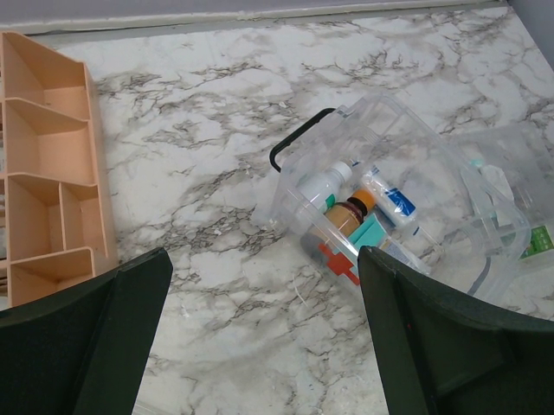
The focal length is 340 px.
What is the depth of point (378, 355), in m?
0.122
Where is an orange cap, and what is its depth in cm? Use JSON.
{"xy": [362, 194], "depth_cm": 40.7}
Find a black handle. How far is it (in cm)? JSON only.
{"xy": [295, 134], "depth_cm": 36.6}
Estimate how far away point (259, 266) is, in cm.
39.2
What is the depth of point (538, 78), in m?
0.584
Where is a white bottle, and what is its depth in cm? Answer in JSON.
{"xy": [320, 189], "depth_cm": 38.8}
